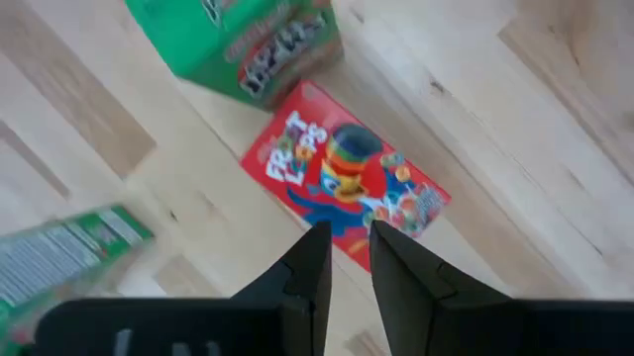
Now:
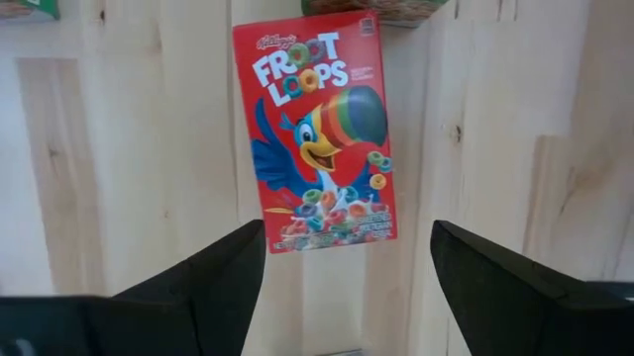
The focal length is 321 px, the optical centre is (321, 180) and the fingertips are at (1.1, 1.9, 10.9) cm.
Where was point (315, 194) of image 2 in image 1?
[370, 216]
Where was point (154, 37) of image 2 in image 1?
[207, 204]
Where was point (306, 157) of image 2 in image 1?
[343, 198]
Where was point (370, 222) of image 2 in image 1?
[423, 203]
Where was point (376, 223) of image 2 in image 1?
[427, 200]
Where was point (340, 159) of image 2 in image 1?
[366, 181]
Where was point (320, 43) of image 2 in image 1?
[290, 125]
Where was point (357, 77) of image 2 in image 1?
[330, 125]
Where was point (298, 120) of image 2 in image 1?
[318, 180]
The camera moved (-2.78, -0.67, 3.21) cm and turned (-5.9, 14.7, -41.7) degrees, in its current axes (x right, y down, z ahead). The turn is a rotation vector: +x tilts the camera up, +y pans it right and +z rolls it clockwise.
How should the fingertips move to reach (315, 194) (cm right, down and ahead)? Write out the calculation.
Same point in image 1: (370, 216)
Lens distortion: small
With the camera's turn undone = (370, 216) rotated by (5.9, -14.7, 41.7) degrees = (269, 180)
Shift in x = 269 − 315 = -46 px
Pixels from centre = 269 − 321 = -52 px
Depth = (focal length × move right − pixels from centre × move ahead) / shift = (321 × (-2.78) − (-52) × 3.21) / (-46) = (-892.38 − (-166.92)) / (-46) = -725.46 / (-46) = 15.8 cm
Right of the camera = (x − centre x) × depth / focal length = (315 − 321) × 15.8 / 321 = -0.3 cm
Down from the camera = (y − centre y) × depth / focal length = (194 − 180) × 15.8 / 321 = 0.7 cm
From the fingertips = (right, down, depth) − fingertips = (-0.3, 0.7, 15.8) − (1.1, 1.9, 10.9) = (-1.4, -1.2, 4.9) cm
If I closed now, would that point be between the fingertips? no
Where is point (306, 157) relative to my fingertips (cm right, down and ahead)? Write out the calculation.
Same point in image 1: (343, 198)
Lens distortion: small
With the camera's turn undone = (343, 198) rotated by (5.9, -14.7, 41.7) degrees = (261, 149)
Shift in x = 261 − 306 = -45 px
Pixels from centre = 261 − 321 = -60 px
Depth = (focal length × move right − pixels from centre × move ahead) / shift = (321 × (-2.78) − (-60) × 3.21) / (-45) = (-892.38 − (-192.6)) / (-45) = -699.78 / (-45) = 15.6 cm
Right of the camera = (x − centre x) × depth / focal length = (306 − 321) × 15.6 / 321 = -0.7 cm
Down from the camera = (y − centre y) × depth / focal length = (157 − 180) × 15.6 / 321 = -1.1 cm
From the fingertips = (right, down, depth) − fingertips = (-0.7, -1.1, 15.6) − (1.1, 1.9, 10.9) = (-1.8, -3.0, 4.7) cm
If I closed now, would that point be between the fingertips? no
